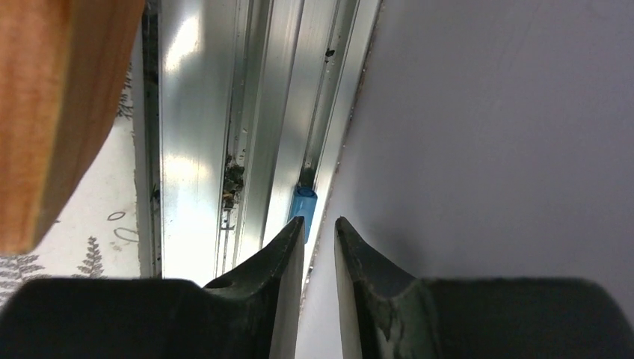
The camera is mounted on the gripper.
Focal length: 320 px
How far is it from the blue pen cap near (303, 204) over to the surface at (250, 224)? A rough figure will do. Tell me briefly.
~0.03 meters
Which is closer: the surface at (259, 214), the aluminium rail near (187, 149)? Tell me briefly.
Going with the aluminium rail near (187, 149).
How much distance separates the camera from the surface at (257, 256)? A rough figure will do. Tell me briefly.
It's about 0.10 meters away.
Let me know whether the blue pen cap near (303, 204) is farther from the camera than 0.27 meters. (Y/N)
N.
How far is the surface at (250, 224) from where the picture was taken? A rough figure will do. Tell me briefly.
It's 0.14 meters away.
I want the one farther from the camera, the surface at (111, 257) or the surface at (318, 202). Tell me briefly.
It would be the surface at (318, 202).
